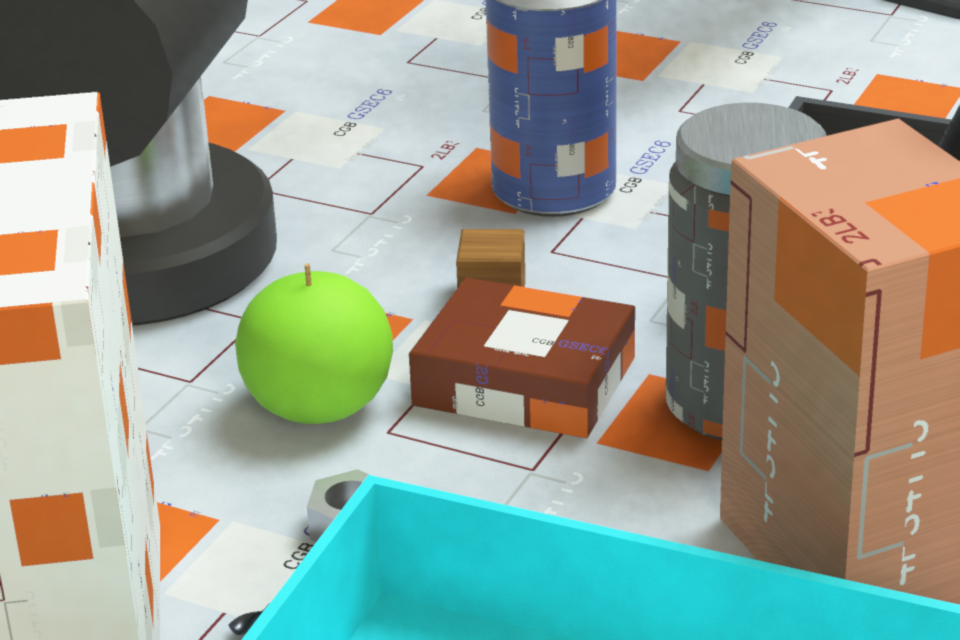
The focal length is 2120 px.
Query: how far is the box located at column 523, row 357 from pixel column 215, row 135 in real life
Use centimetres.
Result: ~33.5cm
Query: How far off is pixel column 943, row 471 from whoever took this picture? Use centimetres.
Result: ~78.2cm
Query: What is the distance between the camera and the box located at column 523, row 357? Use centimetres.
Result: ~93.5cm
